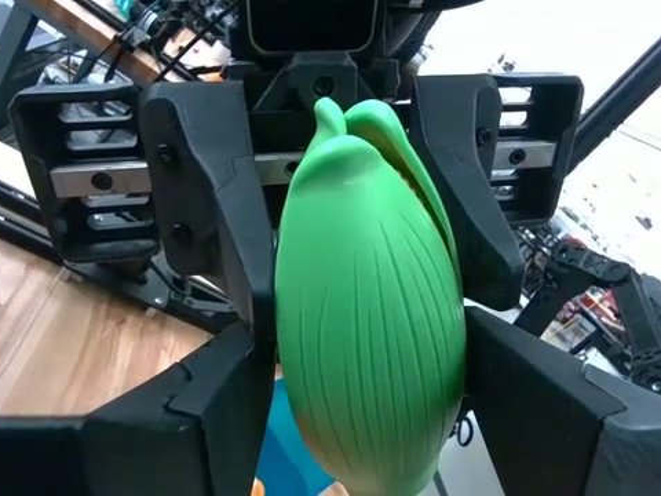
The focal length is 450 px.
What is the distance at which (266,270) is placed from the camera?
93 mm

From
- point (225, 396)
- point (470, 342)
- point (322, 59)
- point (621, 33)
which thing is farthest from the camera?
point (621, 33)

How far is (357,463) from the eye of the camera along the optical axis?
0.091 m

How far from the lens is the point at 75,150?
15.3cm

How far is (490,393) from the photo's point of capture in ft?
0.291

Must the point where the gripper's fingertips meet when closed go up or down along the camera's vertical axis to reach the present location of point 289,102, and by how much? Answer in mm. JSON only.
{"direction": "up", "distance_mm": 73}

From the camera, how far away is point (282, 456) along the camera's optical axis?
0.527 m

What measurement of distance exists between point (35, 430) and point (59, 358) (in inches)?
19.10

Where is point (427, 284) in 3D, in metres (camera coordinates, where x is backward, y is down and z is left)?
(-0.084, 0.007, -0.018)

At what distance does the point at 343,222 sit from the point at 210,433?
0.041m

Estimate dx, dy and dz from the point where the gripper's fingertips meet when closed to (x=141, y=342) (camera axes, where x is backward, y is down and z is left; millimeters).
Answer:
(-418, 92, 235)

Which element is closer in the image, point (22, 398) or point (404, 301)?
point (404, 301)

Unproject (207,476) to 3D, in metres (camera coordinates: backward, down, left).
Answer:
(-0.062, 0.032, 0.017)

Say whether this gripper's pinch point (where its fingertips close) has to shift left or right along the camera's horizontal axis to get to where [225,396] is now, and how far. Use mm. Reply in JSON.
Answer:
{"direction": "left", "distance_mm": 27}

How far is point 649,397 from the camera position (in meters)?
0.064

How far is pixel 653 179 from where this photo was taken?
12.277ft

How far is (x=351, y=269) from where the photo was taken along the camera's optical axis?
82mm

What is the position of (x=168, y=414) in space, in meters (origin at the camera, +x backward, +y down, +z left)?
(-0.058, 0.022, 0.021)

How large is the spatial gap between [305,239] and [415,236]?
0.021 m

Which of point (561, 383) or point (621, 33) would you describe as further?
point (621, 33)

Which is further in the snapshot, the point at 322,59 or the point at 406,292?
the point at 322,59

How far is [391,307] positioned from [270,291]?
0.082 ft

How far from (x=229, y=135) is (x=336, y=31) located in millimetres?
74

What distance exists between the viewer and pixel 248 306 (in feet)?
0.300

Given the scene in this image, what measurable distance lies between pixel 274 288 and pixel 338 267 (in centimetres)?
1.6

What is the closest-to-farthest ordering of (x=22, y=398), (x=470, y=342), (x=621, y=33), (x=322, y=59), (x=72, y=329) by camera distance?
(x=470, y=342) → (x=322, y=59) → (x=22, y=398) → (x=72, y=329) → (x=621, y=33)

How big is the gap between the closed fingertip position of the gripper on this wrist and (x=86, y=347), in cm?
46.0
